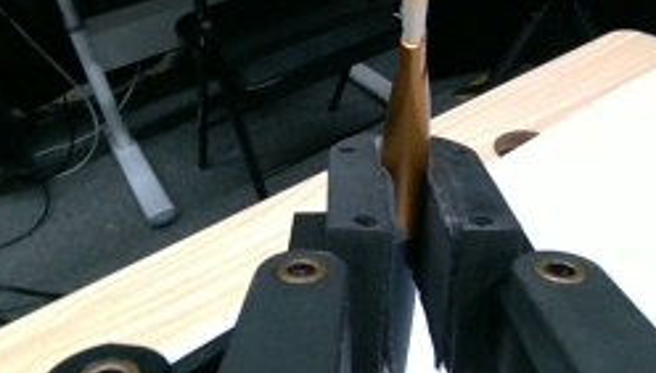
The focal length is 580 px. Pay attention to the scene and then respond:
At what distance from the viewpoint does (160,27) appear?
5.130ft

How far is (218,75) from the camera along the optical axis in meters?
1.143

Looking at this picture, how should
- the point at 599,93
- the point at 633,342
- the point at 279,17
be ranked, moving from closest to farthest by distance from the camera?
the point at 633,342, the point at 599,93, the point at 279,17

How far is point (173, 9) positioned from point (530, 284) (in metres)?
1.656

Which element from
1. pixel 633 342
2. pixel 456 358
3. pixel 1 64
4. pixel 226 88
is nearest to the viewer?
pixel 633 342

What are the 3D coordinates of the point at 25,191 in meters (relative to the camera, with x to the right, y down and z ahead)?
(-0.834, 0.015, 1.627)

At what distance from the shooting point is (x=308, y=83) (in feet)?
3.778

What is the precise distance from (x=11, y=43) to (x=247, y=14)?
74.9cm

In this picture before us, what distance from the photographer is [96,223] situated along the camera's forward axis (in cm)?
148.1

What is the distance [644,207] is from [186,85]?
1795 mm

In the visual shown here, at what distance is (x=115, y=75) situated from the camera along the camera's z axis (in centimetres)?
179.3

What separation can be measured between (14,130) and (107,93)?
25.8 centimetres

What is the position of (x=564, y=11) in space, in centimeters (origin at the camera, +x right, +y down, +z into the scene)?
(56.8, -41.8, 134.1)

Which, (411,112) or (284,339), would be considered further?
(411,112)

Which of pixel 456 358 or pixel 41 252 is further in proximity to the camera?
pixel 41 252

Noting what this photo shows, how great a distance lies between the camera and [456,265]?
81 mm

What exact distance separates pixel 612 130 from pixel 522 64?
1104 millimetres

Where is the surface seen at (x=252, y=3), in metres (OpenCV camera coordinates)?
(-0.170, -0.416, 1.318)

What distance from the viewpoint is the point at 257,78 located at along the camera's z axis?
3.589ft

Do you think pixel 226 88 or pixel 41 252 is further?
pixel 41 252

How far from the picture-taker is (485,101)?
1.734ft

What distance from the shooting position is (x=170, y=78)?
6.697 ft

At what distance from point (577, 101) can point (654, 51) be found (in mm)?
129
